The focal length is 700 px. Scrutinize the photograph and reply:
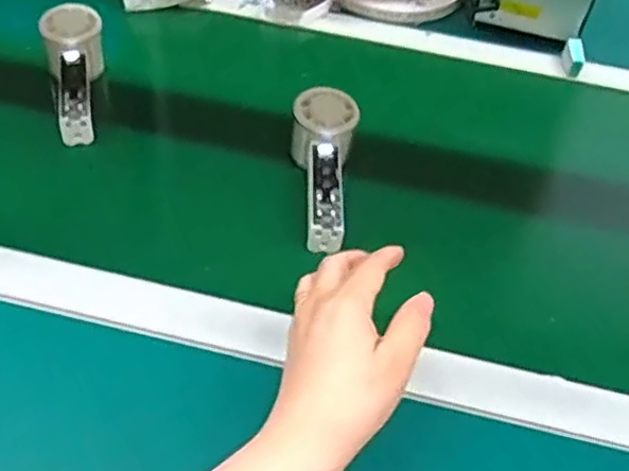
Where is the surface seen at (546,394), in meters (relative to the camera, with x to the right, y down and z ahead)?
(0.159, 0.107, 0.492)

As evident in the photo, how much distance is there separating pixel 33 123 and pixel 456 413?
46.4 centimetres

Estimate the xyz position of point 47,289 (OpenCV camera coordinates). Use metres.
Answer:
(-0.194, 0.038, 0.512)

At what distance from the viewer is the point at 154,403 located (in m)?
0.480

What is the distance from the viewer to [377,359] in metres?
0.385

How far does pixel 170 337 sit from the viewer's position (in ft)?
1.648

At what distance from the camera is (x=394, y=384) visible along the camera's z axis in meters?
0.384

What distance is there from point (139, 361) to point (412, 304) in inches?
7.85

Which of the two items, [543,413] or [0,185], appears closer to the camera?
[543,413]

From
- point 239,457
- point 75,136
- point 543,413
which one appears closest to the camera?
point 239,457

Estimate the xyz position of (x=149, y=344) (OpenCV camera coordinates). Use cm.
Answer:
(-11.6, 7.6, 49.8)

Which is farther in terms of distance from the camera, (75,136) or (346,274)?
(75,136)

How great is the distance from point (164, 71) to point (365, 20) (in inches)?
10.21

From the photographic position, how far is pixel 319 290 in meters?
0.421

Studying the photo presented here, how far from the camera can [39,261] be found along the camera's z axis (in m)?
0.528

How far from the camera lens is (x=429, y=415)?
470 mm

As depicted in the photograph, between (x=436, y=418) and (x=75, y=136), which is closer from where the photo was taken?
(x=436, y=418)

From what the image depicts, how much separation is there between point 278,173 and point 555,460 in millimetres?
332

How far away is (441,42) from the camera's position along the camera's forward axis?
0.822m

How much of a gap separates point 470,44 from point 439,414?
49.5cm

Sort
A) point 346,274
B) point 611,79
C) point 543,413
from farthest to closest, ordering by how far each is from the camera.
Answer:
point 611,79 > point 543,413 > point 346,274

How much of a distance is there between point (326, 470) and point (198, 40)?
0.615 meters

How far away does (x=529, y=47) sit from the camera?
0.809 meters
